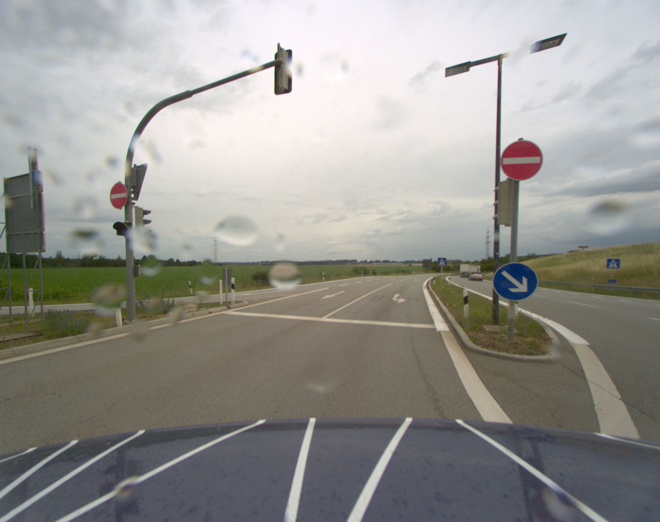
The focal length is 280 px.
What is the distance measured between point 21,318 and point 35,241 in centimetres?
372

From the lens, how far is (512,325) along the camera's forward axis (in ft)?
27.1

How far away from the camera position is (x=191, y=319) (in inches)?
350

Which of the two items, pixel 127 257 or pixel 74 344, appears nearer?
pixel 74 344

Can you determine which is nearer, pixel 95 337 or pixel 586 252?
pixel 95 337

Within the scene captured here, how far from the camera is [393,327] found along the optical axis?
8430mm

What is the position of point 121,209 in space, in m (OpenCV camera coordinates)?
(-6.00, -1.45, 7.89)

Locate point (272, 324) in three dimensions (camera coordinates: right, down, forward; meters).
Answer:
(-1.77, 1.96, 8.52)

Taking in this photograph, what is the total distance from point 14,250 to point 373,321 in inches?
447

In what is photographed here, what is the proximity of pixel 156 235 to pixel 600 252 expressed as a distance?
68742mm

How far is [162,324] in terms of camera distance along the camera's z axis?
7960 millimetres

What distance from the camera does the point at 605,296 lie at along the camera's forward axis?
22115mm

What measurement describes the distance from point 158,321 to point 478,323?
9537 millimetres

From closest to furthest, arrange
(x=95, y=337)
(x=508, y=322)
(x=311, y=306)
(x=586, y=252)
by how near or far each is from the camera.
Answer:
(x=95, y=337), (x=508, y=322), (x=311, y=306), (x=586, y=252)

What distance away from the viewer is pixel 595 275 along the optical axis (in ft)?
113

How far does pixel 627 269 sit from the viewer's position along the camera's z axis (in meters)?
33.2

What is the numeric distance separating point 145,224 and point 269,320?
189 inches

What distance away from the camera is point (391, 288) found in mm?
24031

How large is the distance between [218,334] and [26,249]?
21.2ft

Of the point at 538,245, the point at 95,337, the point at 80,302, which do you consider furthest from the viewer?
the point at 80,302

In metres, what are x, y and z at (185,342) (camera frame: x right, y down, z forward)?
(-3.36, 1.92, 6.34)

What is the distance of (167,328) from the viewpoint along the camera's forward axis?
7.84m

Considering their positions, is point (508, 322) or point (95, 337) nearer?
point (95, 337)
